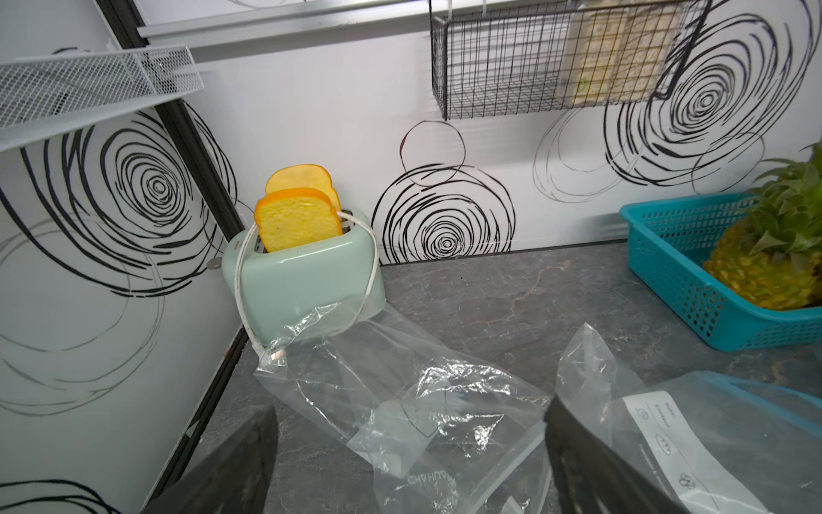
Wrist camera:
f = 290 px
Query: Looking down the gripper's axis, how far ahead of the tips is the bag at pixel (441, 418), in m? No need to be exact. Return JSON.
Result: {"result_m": 0.15}
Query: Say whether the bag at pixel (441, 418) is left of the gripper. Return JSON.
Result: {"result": false}
